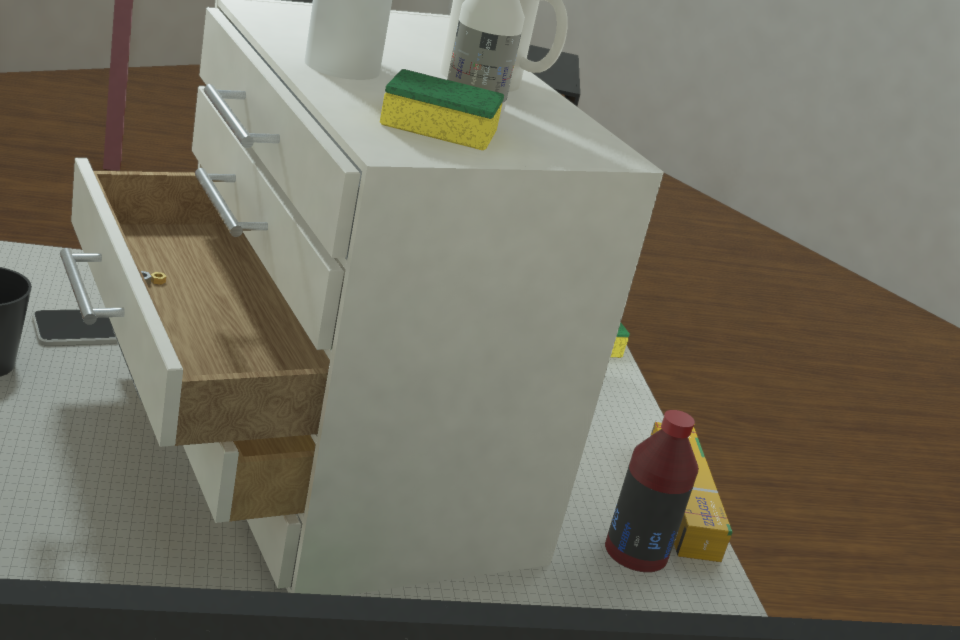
How far does the camera sit from the bottle near x=654, y=496 (millimeters)?

Maybe 1209mm.

Need depth of the sponge near x=441, y=109 from the camera. In millimeters, please.

990mm from the camera.

From this vantage point, how far off is the point at x=880, y=497 (millimeters)?

Depth: 2835mm.

Of the point at x=511, y=568 and the point at x=164, y=623, which has the smaller depth?

That's the point at x=164, y=623.

How far off is the bottle near x=654, y=496 from the point at x=511, y=568 (millimeters)?

155mm

Check whether the distance from the camera to the point at x=501, y=502 is below 2000mm. (yes/no)

Yes

The point at x=365, y=337 or the point at x=629, y=501: which one is nearer the camera?

Should be the point at x=365, y=337.

